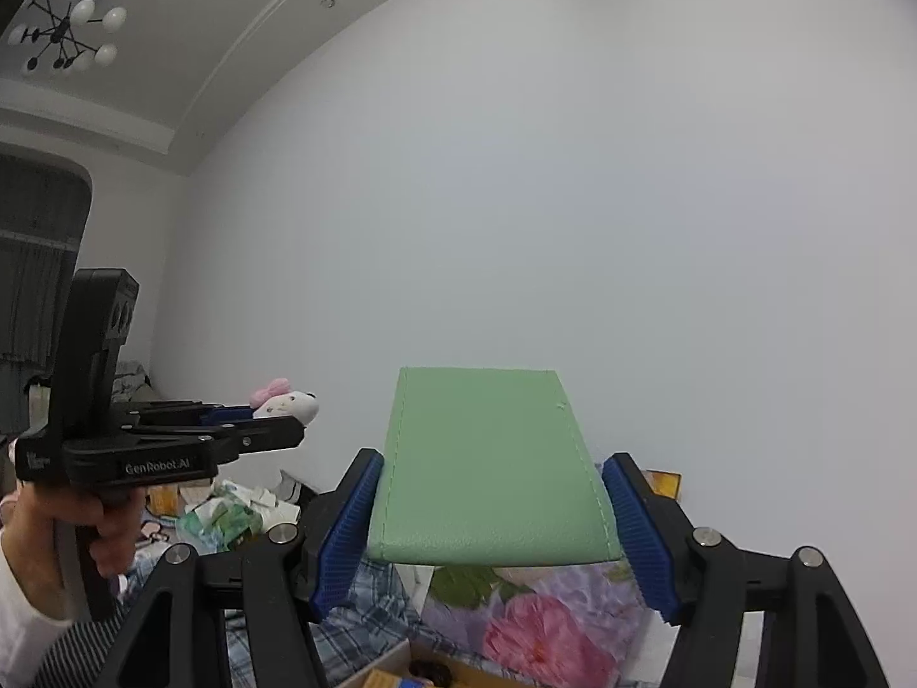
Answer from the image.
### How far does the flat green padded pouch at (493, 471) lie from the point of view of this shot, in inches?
approx. 4.6 inches

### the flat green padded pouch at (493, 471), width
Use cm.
approx. 6.6 centimetres

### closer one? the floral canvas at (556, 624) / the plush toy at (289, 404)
the plush toy

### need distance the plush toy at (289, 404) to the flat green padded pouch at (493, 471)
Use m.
approx. 0.155 metres

